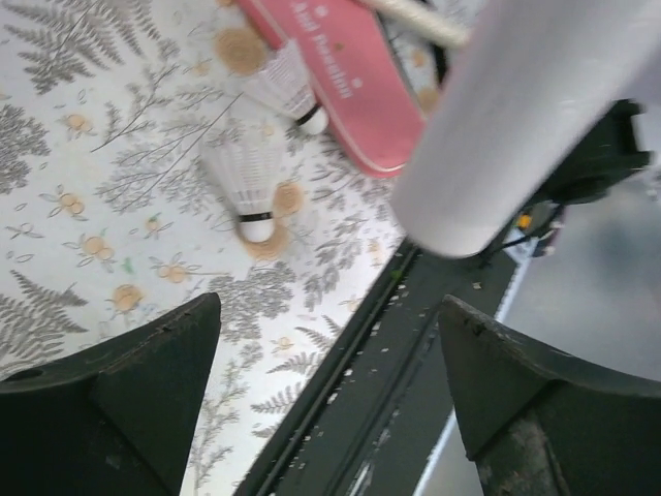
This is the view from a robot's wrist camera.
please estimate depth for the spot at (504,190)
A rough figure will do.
18 centimeters
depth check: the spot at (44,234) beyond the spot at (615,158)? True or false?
false
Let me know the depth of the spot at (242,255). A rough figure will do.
33 centimeters
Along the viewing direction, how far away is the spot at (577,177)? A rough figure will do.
36 centimeters
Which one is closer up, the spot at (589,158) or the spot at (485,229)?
the spot at (485,229)
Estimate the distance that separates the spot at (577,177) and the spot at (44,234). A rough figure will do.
43 centimeters
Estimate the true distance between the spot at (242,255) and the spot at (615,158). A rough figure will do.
33 centimeters
